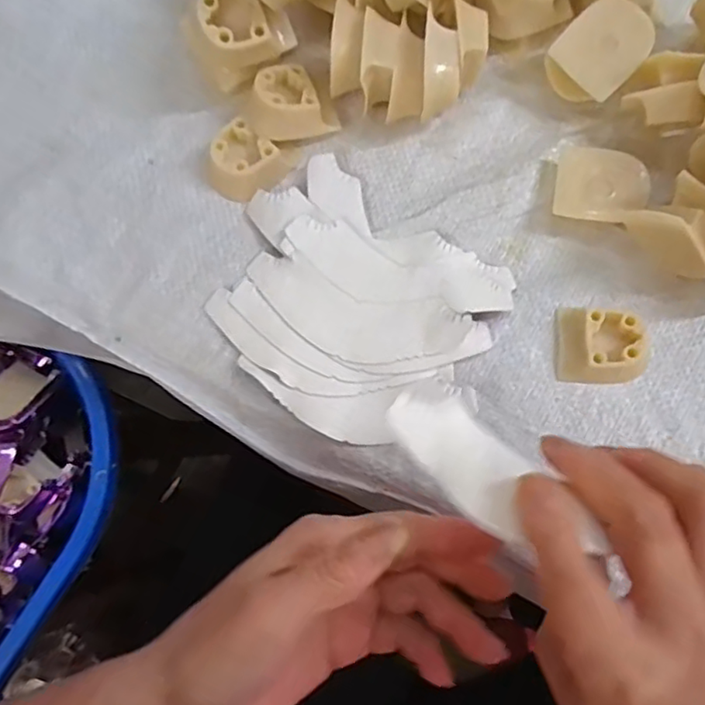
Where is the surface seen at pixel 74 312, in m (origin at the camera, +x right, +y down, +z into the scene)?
(-0.140, -0.020, 0.329)

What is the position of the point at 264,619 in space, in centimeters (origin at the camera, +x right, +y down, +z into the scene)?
(-2.8, 8.8, 20.2)

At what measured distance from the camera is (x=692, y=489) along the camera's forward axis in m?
0.183

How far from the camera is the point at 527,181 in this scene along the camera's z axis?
317 mm

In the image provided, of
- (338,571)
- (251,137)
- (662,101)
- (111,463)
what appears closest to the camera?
(338,571)

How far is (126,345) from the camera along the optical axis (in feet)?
1.076

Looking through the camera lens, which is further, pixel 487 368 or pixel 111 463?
pixel 111 463

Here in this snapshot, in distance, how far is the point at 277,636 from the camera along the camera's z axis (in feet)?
0.664

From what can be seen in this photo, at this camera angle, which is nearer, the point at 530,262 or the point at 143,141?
the point at 530,262

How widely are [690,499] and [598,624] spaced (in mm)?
50

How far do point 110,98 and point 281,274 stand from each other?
143mm

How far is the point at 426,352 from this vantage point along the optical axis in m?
0.301

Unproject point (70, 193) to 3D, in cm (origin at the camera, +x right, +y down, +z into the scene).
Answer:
(-14.6, -8.4, 34.4)

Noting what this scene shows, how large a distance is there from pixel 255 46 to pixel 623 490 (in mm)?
264

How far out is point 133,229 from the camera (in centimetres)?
33.8

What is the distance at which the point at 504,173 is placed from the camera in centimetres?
32.1

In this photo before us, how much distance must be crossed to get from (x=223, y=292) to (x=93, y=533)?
7.69 inches

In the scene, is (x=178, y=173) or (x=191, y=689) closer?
(x=191, y=689)

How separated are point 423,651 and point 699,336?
8.05 inches

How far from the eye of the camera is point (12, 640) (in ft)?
1.281

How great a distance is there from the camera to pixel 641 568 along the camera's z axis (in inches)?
7.08

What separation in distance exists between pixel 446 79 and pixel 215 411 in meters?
0.201

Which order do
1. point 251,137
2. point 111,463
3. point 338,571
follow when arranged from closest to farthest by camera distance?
point 338,571 → point 251,137 → point 111,463
